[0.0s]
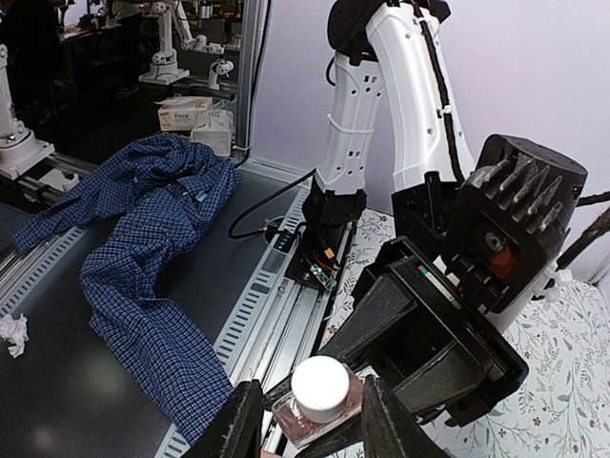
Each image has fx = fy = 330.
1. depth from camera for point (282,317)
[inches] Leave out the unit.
18.4
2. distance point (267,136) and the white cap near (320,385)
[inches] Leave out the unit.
27.5
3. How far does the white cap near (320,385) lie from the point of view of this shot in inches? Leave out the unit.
3.1
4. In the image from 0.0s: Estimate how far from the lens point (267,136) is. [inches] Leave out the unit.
28.6
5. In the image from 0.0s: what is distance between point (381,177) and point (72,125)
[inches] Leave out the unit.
111.8
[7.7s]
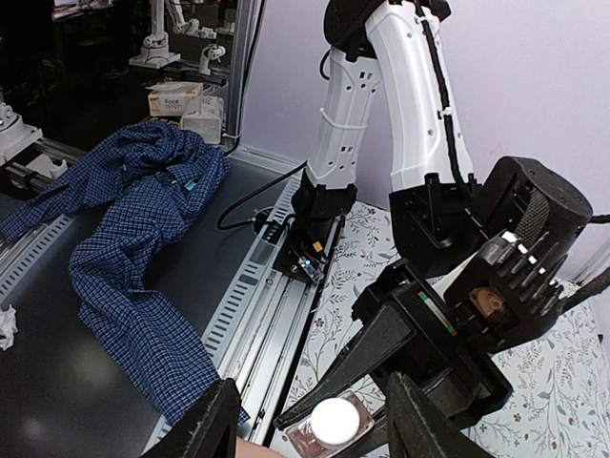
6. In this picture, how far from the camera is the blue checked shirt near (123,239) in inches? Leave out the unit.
15.0
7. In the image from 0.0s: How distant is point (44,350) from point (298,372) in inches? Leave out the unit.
18.9
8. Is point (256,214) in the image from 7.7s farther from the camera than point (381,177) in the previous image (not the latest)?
No
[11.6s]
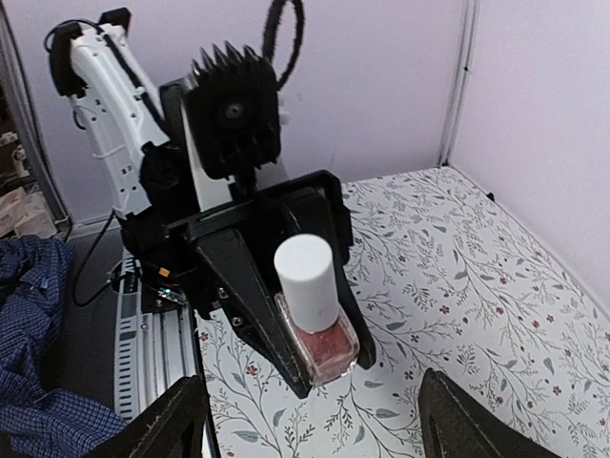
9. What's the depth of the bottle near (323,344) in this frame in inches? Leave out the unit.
4.2
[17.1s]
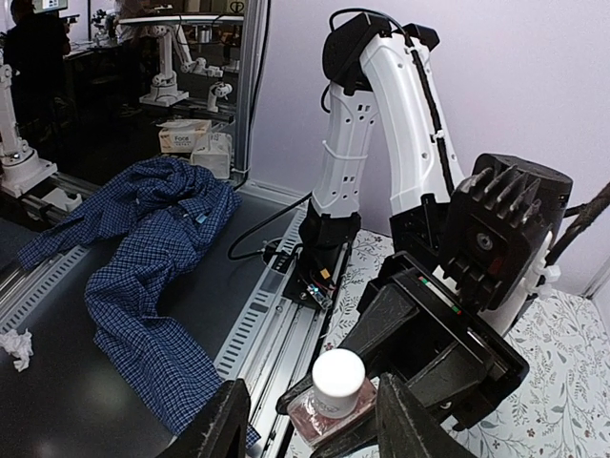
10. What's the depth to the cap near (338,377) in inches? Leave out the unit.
3.4
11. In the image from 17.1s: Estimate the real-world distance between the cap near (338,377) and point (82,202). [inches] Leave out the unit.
29.9
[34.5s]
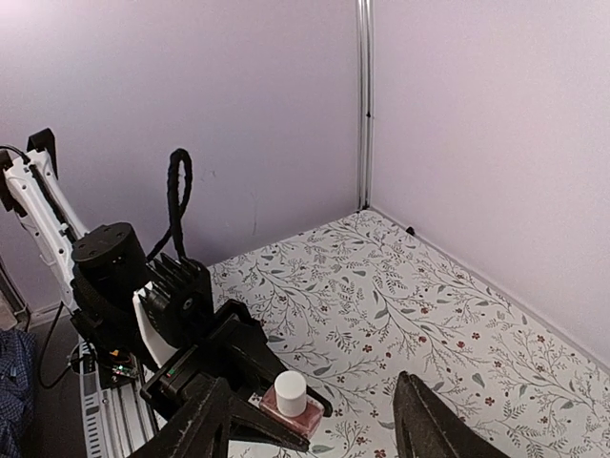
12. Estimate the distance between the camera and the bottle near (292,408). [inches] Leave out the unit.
5.8
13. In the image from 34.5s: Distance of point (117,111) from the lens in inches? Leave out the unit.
22.1
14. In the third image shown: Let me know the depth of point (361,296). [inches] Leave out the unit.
20.0
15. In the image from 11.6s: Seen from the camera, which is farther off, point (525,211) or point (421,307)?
point (525,211)
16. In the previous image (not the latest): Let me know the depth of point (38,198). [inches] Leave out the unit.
23.6
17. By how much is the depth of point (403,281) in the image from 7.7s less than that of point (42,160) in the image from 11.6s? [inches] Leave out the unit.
13.8
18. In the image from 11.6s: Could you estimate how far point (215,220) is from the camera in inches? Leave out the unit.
6.2
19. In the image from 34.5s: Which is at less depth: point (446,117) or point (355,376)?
point (355,376)
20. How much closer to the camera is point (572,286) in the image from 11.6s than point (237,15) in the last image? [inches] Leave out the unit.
3.7
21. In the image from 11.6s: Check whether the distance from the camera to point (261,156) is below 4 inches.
No
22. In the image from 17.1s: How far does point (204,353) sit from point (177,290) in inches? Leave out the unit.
5.9
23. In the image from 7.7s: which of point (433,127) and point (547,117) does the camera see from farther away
point (547,117)
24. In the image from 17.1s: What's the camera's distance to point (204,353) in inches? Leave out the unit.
15.6
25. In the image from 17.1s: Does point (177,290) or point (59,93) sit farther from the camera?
point (59,93)
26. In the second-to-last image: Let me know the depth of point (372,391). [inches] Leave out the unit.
4.5
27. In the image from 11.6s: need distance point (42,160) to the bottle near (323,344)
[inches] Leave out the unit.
28.4
